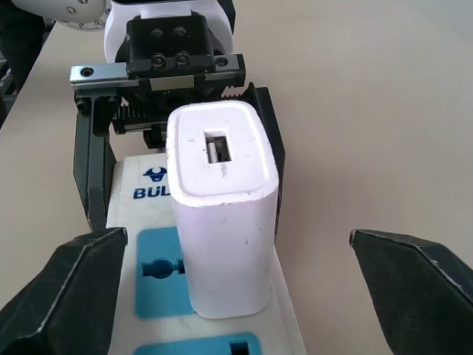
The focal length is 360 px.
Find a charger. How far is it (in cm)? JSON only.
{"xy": [225, 215], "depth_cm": 8.6}
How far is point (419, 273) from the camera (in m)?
0.073
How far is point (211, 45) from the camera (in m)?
0.163
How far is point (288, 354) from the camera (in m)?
0.099
